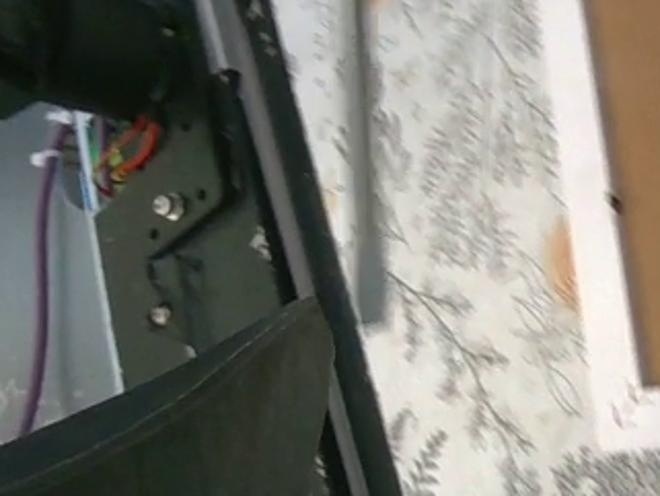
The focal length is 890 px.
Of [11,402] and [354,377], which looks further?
[11,402]

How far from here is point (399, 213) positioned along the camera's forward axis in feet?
1.226

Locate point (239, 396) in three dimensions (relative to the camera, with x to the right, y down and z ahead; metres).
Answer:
(-0.010, 0.018, 0.114)

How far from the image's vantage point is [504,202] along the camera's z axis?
335mm

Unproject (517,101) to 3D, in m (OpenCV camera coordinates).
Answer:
(0.072, -0.056, 0.335)

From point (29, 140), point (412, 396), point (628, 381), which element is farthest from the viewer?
point (29, 140)

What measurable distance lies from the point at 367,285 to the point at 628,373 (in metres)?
0.142

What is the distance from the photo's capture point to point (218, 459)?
4.23 inches

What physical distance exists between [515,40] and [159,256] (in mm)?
225

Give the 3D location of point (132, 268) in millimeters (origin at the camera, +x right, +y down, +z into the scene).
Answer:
(-97, 10, 498)

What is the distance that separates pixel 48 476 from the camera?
0.279ft

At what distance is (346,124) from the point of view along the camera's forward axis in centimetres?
40.2

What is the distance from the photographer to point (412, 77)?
376 mm

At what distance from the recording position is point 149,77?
1.556 ft

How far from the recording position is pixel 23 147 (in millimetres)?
605

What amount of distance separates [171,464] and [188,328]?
0.368m

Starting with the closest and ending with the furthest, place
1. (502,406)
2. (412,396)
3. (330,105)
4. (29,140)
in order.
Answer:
(502,406) → (412,396) → (330,105) → (29,140)

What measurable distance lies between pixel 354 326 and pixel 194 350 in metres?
0.100

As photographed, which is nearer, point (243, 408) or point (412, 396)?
point (243, 408)

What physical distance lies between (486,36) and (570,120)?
7.3 centimetres

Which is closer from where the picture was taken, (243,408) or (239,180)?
(243,408)

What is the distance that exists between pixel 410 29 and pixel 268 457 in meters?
0.286

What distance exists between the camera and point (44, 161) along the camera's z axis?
1.886 ft
